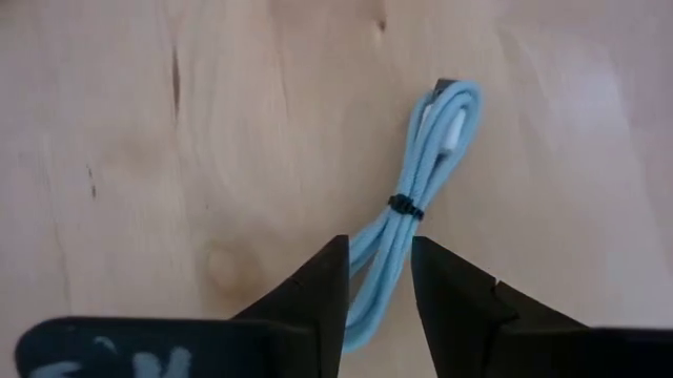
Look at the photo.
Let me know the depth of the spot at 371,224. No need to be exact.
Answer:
That's 5 in.
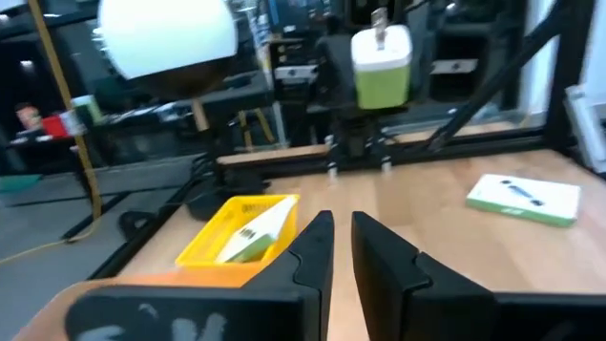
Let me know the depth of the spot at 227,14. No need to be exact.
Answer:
That's 19 in.
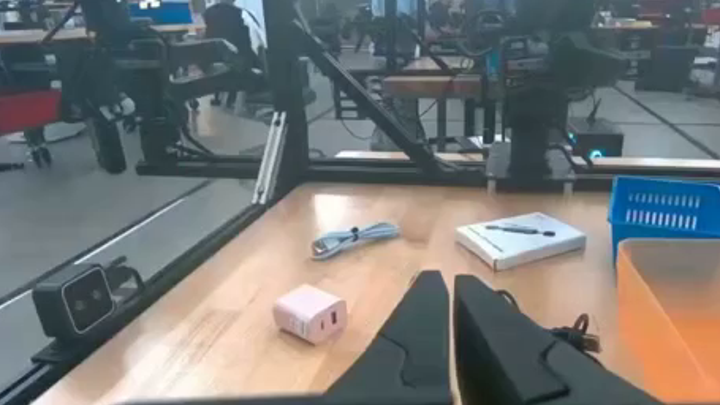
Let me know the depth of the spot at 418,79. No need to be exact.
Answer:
That's 77 in.
